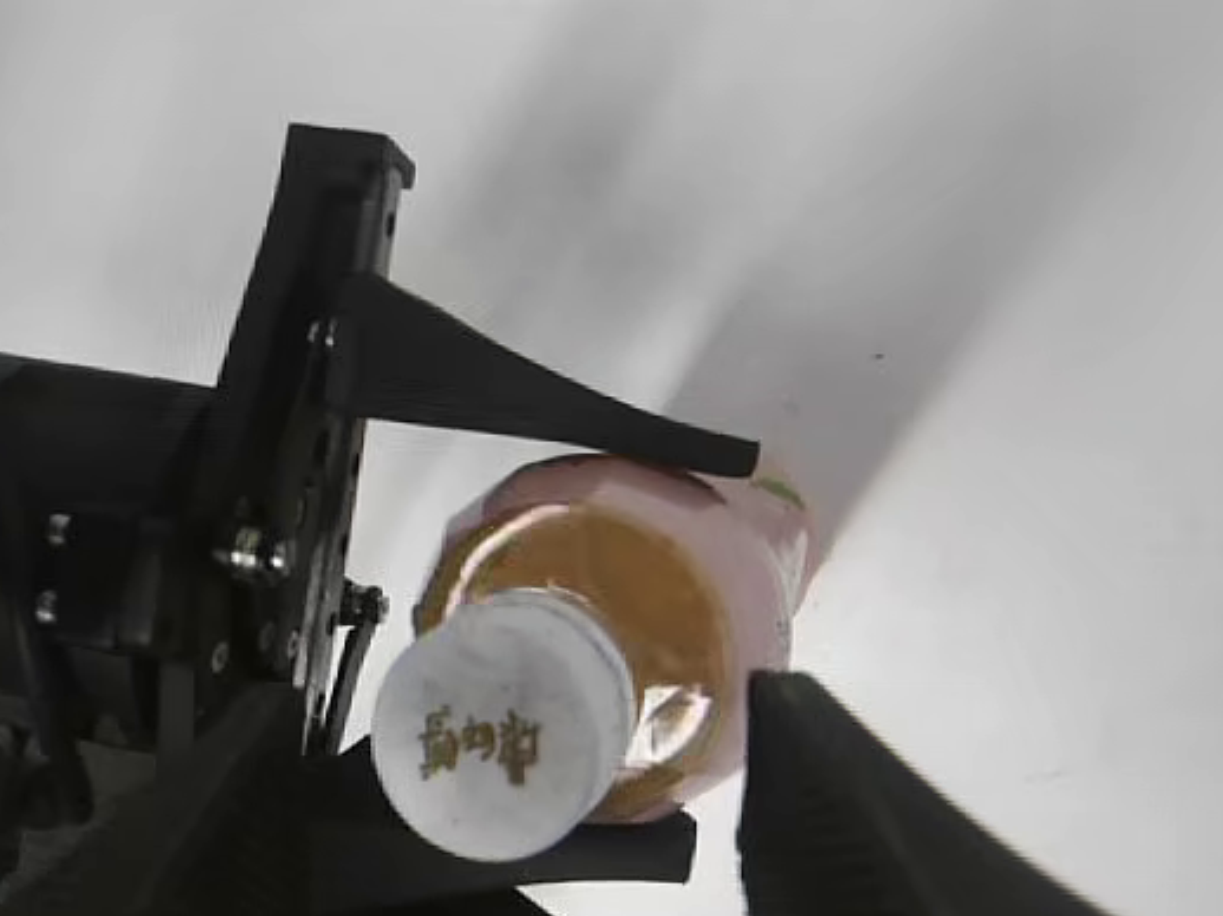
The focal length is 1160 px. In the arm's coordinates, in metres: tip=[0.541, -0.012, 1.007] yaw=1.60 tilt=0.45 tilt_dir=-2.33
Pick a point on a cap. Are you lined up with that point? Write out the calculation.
Cap: pixel (501, 749)
Where the gripper would land: (561, 730)
Error right in the picture ≈ -0.007 m
Error up in the picture ≈ -0.003 m
Picture right, in the arm's axes = (cos(yaw), sin(yaw)) = (cos(1.60), sin(1.60)) = (-0.029, 1.000)
Picture up, in the arm's axes = (-sin(yaw), cos(yaw)) = (-1.000, -0.029)
Move = error right × picture right + error up × picture up = -0.007 × (-0.029, 1.000) + (-0.003) × (-1.000, -0.029) = (0.003, -0.007) m
Target = tip + move = (0.541, -0.012) + (0.003, -0.007) = (0.544, -0.019) m
Length of the move = √(0.003² + (-0.007)²) = 0.008 m
Lined up (within 0.02 m)? 0.008 < 0.02, so yes
